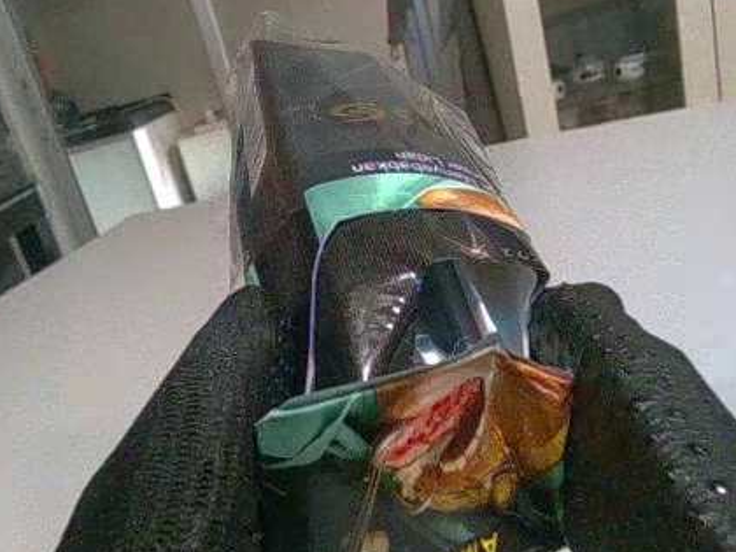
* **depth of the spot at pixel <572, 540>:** 0.08 metres
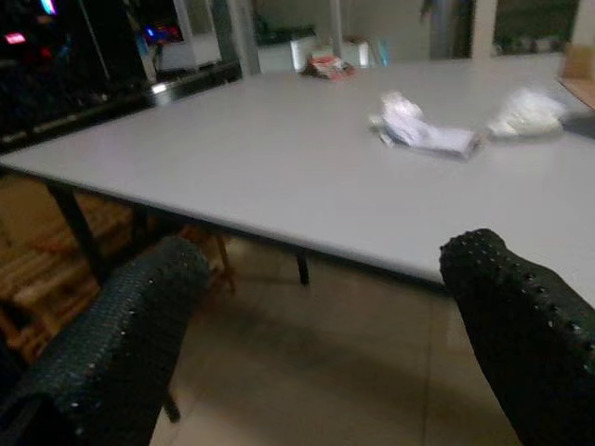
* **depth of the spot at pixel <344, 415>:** 0.78 metres
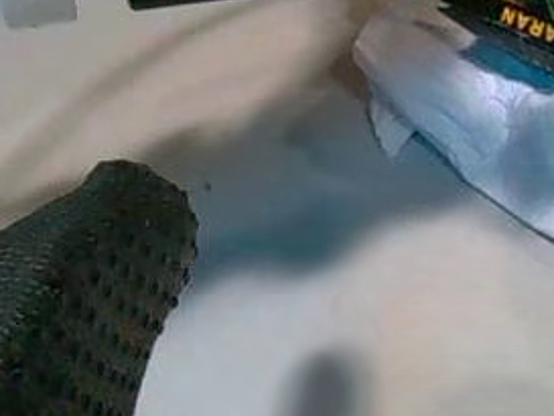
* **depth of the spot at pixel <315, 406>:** 0.14 metres
